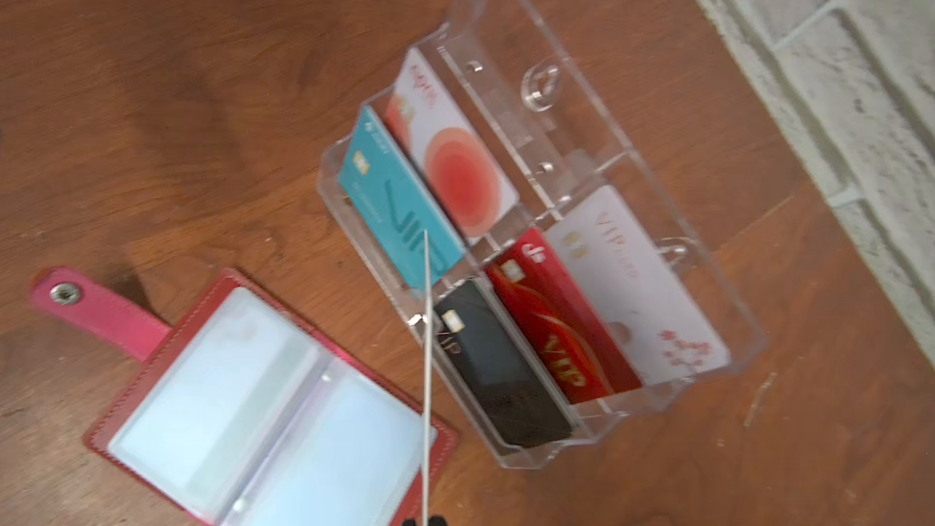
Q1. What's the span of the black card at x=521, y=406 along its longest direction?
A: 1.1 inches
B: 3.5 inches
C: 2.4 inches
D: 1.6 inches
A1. B

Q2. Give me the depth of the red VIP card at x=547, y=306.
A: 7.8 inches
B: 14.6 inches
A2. A

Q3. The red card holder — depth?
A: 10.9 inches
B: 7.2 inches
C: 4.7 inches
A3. B

